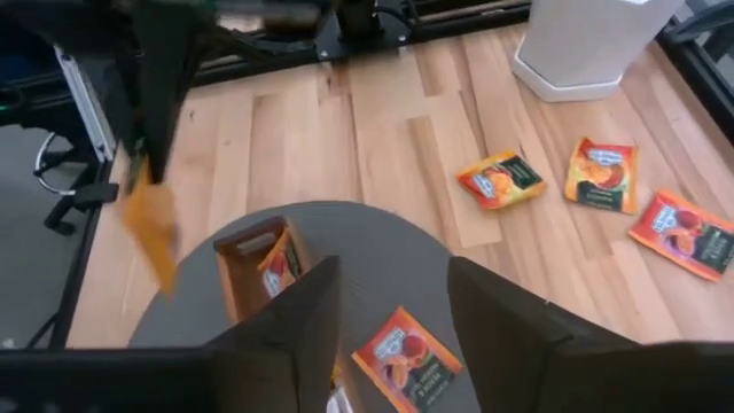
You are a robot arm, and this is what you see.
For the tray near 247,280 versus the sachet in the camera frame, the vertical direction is up.
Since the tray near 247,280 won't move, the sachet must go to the left in the image to meet it.
